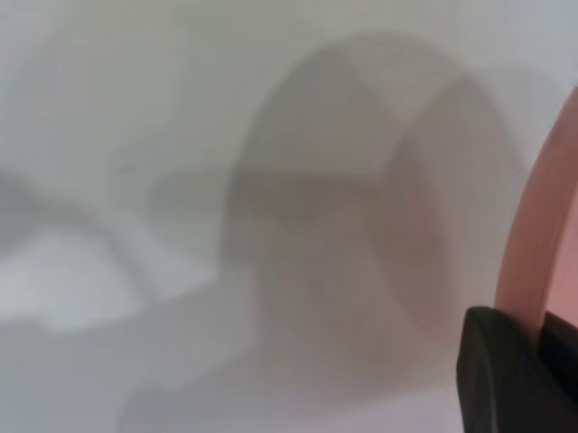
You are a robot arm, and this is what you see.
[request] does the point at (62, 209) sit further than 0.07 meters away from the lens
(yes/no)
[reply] Yes
